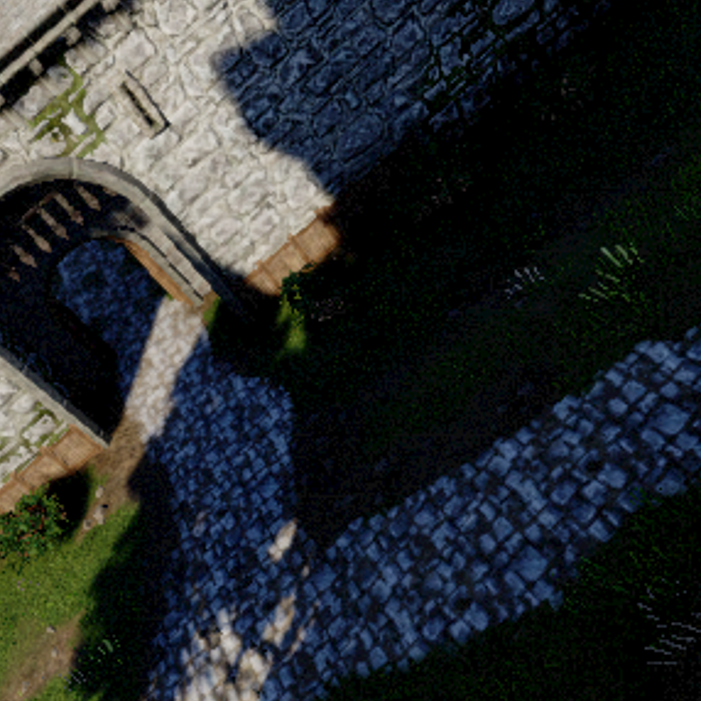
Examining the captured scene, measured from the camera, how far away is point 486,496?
12.6 m

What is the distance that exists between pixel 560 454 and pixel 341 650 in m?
4.69

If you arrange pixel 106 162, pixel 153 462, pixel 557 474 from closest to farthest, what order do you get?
pixel 557 474
pixel 106 162
pixel 153 462

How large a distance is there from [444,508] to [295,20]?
11.3m

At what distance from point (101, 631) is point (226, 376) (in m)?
6.67

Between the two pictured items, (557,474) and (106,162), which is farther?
(106,162)

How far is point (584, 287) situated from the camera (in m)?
14.0

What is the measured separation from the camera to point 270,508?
15576mm

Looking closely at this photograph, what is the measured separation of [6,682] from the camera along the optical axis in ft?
52.8

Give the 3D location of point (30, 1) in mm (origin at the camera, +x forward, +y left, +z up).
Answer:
(14571, 6075, 6583)

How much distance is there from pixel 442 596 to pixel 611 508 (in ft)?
9.41

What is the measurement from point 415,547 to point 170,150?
10360 millimetres

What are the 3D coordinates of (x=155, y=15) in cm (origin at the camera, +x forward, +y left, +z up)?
(1620, 409, 692)

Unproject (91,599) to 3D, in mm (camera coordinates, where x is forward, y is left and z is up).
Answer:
(16446, 5621, -5398)

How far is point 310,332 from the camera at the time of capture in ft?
61.3

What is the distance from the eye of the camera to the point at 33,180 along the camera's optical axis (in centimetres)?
1622

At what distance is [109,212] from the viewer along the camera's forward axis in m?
20.0

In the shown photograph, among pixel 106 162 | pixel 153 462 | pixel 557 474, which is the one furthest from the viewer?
pixel 153 462

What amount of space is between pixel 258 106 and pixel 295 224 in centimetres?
306

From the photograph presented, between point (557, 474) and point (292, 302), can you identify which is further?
point (292, 302)

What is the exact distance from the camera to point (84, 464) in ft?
65.2

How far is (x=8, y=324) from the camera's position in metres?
20.1
